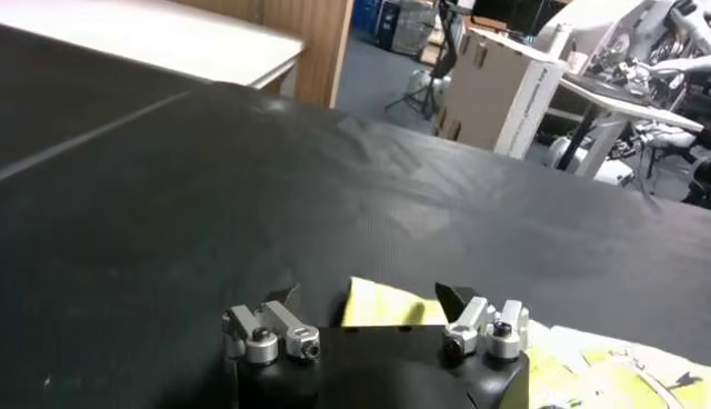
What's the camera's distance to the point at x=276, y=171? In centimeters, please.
About 36.3 centimeters
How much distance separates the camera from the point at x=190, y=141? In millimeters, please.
About 376 millimeters
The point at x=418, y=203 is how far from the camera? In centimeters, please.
About 37.2 centimeters
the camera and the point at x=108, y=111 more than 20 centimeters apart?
Yes
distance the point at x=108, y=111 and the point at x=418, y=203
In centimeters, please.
About 34.5 centimeters
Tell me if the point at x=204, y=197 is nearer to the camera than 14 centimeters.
No
